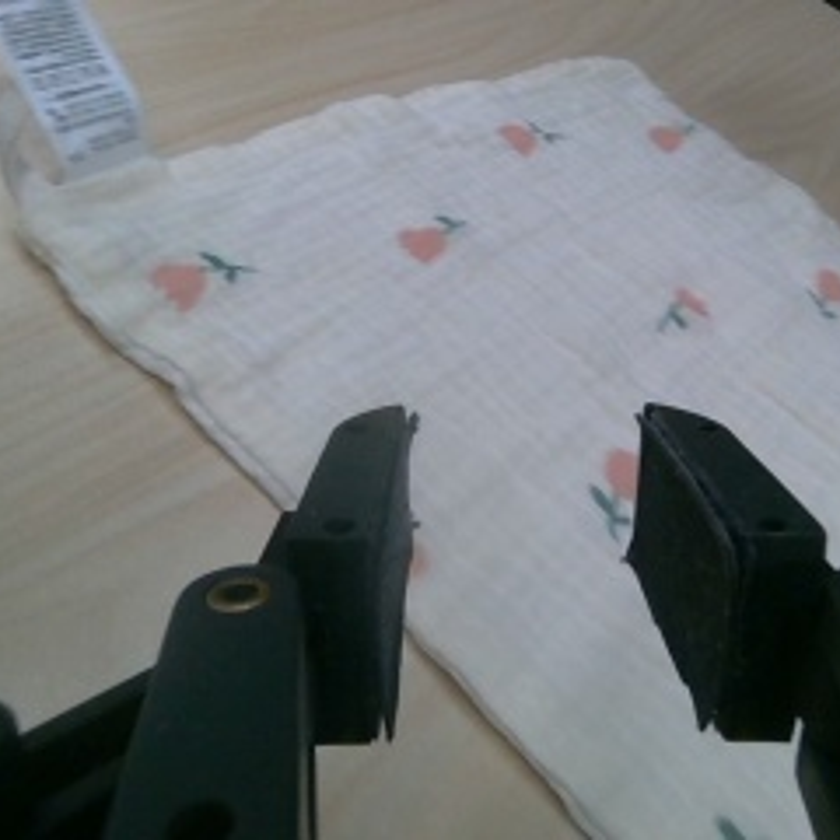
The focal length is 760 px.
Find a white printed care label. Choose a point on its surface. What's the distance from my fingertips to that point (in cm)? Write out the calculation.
Where the fingertips would meet: pixel (516, 470), depth ~ 11.4 cm
White printed care label: pixel (47, 40), depth ~ 22.3 cm
Forward = object depth - fingertip depth = 22.3 - 11.4 = 10.9 cm
Right of the fingertips ~ -13.0 cm
Down from the fingertips ~ -12.0 cm
Distance = sqrt(forward**2 + right**2 + down**2) = sqrt(10.9**2 + (-13.0)**2 + (-12.0)**2) = 20.8 cm
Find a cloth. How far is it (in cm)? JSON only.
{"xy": [505, 253], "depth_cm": 25.7}
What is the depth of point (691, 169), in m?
0.32
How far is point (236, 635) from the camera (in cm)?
6.4
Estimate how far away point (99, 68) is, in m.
0.23
